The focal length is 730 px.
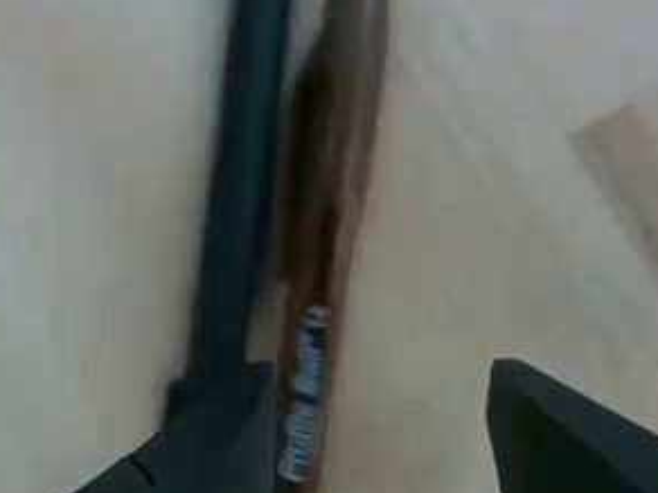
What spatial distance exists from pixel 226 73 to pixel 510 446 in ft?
0.235

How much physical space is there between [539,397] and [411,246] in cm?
3.8

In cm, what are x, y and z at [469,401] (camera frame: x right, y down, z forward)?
(2.3, 2.5, 11.9)

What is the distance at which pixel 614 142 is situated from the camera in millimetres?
115

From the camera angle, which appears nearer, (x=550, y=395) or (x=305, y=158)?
(x=550, y=395)

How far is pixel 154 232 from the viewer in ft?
0.413

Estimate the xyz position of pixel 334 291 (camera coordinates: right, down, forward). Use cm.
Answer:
(0.1, 0.7, 11.6)

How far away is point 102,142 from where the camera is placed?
127mm

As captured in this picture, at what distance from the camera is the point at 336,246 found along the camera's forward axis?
4.55 inches

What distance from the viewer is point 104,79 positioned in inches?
4.99

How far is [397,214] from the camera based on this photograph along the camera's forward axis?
12.0cm

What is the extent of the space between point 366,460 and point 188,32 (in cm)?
7.8

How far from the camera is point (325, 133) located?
115 mm

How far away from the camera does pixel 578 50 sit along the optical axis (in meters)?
0.115

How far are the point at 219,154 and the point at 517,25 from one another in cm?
5.1

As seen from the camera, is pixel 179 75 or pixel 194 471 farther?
pixel 179 75
